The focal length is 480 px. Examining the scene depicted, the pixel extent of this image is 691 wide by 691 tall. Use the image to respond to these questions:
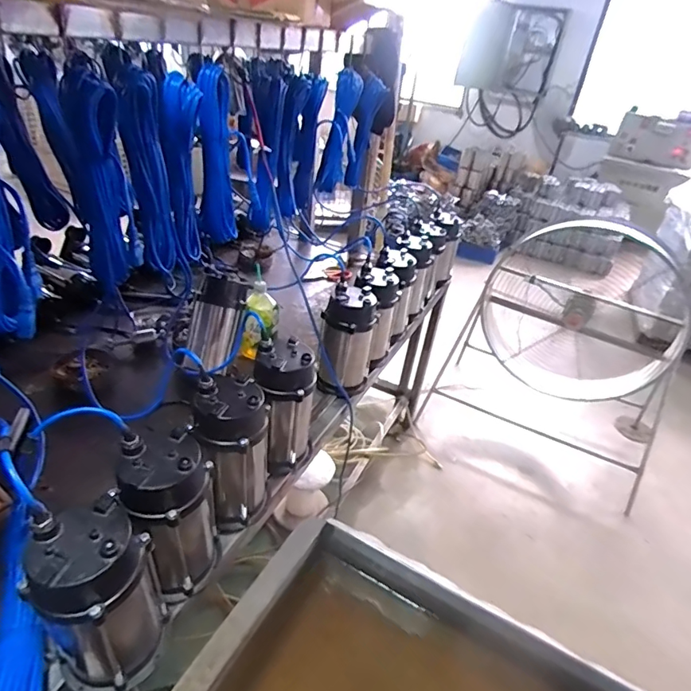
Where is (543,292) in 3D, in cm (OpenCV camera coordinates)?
(86.4, -23.1, 209.2)

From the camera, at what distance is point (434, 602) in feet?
2.905

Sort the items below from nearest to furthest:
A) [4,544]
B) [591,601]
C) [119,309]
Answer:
[4,544] < [119,309] < [591,601]

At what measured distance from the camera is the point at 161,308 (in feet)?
4.653

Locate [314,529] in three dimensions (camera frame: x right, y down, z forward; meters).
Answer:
(-0.058, 0.339, 0.881)

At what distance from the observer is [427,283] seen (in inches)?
60.82

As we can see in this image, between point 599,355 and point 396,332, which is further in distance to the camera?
point 599,355

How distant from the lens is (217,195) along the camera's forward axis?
104.8 centimetres

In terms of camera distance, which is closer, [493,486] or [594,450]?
[493,486]

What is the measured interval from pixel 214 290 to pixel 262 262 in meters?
0.726

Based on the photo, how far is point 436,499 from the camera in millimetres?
1954

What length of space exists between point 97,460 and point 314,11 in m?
1.125

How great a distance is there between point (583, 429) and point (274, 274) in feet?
6.006

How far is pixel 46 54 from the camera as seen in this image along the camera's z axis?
922mm

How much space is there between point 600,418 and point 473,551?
3.721 feet

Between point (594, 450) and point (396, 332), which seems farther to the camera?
point (594, 450)

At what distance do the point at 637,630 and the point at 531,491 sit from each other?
0.592 m

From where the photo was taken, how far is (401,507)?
189.9cm

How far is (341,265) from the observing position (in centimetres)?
183.3

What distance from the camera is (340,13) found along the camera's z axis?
1.207 metres

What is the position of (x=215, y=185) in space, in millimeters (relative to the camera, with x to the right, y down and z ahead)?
(-280, -345, 1029)

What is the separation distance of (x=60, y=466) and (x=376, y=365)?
2.513 ft

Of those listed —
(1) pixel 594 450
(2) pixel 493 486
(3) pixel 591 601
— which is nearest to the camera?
(3) pixel 591 601
